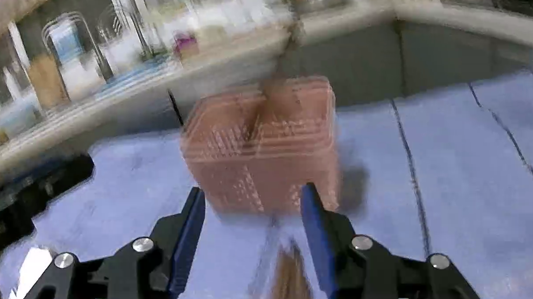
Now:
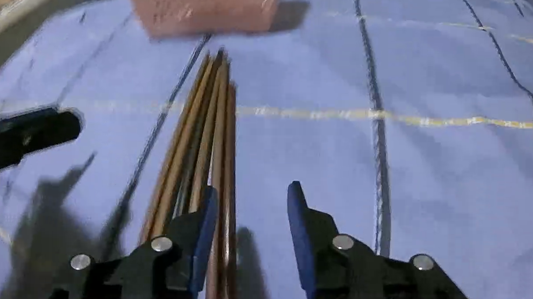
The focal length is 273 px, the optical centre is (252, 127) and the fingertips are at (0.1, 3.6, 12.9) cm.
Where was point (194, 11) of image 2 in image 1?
[259, 185]
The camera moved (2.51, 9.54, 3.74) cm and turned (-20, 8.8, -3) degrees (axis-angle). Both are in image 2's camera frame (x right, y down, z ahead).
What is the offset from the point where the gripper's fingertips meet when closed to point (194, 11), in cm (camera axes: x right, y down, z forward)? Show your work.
Same point in image 1: (259, 185)
Lens distortion: too large to triangulate
Depth by eye ≈ 25.9 cm
Right of the camera ≈ -5.9 cm
Down from the camera ≈ -11.9 cm
From the fingertips = (right, down, depth) - fingertips = (-5.9, -11.9, 25.9) - (0.1, 3.6, 12.9) = (-6.0, -15.5, 13.0) cm
Is that point where the fingertips would close? no
